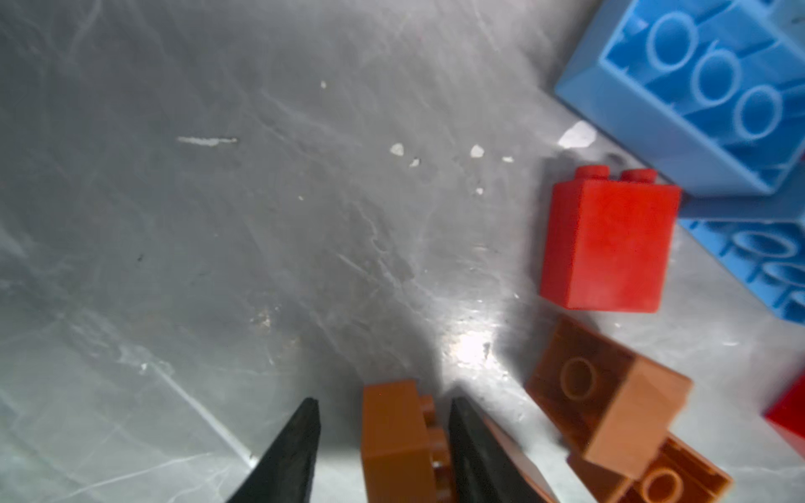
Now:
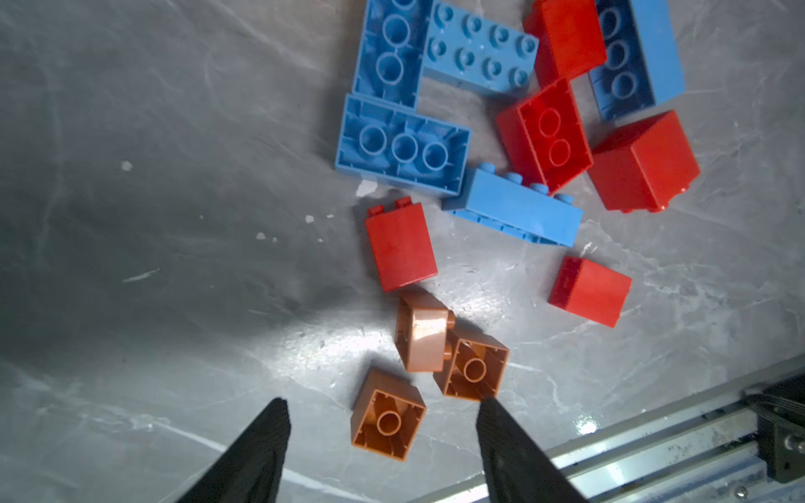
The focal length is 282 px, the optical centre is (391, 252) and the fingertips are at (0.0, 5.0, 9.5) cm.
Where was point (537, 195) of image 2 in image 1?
out of view
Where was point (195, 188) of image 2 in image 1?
[330, 35]
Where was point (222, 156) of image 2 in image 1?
[388, 3]
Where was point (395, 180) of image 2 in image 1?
[680, 126]
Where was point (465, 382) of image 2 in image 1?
[639, 500]
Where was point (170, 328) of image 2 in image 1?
[219, 236]
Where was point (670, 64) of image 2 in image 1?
out of view
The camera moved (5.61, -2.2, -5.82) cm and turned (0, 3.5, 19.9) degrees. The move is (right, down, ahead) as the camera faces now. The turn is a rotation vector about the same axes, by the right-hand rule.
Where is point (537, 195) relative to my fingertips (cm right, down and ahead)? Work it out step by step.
In image 1: out of view, so can't triangulate
Estimated depth ≈ 14.3 cm
Right of the camera ≈ 7.4 cm
Down from the camera ≈ -2.7 cm
Offset = (right, down, depth) - fingertips = (7.4, -2.7, 14.3) - (0.0, 5.0, 9.5) = (7.4, -7.7, 4.8) cm
Would the fingertips close on that exact spot? no
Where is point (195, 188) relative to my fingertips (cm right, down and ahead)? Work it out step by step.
In image 1: (330, 35)
Lens distortion: small
Corrected for the turn = (330, 35) rotated by (0, -3.5, -19.9) degrees = (240, 67)
Shift in y = 67 - 188 = -121 px
Pixels from centre = 67 - 252 = -185 px
Depth = (focal length · move down - pixels from centre · move ahead) / shift = (282 · (-2.2) - (-185) · (-5.82)) / (-121) = (-620.4 - 1076.7) / (-121) = -1697.1 / (-121) = 14.0 cm
Right of the camera ≈ -9.8 cm
Down from the camera ≈ -3.0 cm
Offset = (right, down, depth) - fingertips = (-9.8, -3.0, 14.0) - (0.0, 5.0, 9.5) = (-9.8, -8.0, 4.5) cm
Would the fingertips close on that exact spot? no
